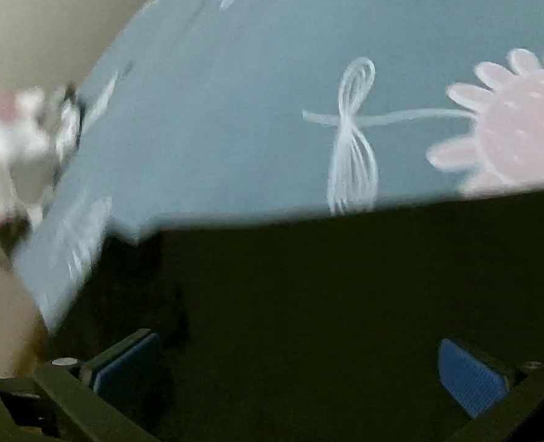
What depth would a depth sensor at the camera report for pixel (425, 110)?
approx. 0.270 m

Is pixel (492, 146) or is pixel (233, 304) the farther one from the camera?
pixel (233, 304)

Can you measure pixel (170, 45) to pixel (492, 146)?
approx. 0.609 m

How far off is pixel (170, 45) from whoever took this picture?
approx. 0.702 m

